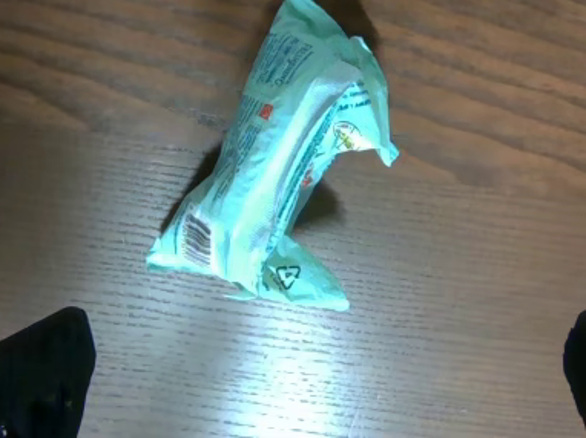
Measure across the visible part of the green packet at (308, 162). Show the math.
Actual span ≈ 10.5 cm
Edge pixels: (239, 296), (368, 49)
Apparent span = √((368 − 239)² + (296 − 49)²) = 279 px
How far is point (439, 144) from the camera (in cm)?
22.2
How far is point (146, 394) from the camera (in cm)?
23.6
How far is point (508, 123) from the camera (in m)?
0.222
